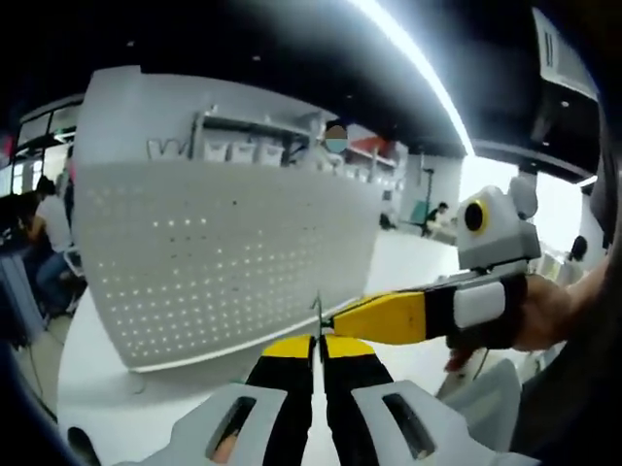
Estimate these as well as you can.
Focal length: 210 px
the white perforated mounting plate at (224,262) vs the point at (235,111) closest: the white perforated mounting plate at (224,262)
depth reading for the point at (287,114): 279.7 cm
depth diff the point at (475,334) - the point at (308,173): -30.4 cm
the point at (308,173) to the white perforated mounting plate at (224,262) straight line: 23.0 cm
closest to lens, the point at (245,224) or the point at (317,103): the point at (245,224)
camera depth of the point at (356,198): 51.6 cm
